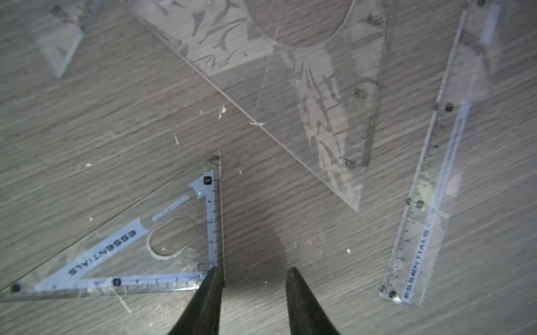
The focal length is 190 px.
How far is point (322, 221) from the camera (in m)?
0.099
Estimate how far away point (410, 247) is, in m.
0.102
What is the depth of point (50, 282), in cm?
9.5
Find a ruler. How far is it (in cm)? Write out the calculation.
Pixel: (474, 55)
Endpoints: (423, 144), (464, 156)
Size in the image = √((464 − 423)² + (156 − 144)²) = 43 px
Real size ≈ 2.3 cm
Distance from the camera = focal length × real size / size in the image = 190 × 2.3 / 43 = 10.2 cm
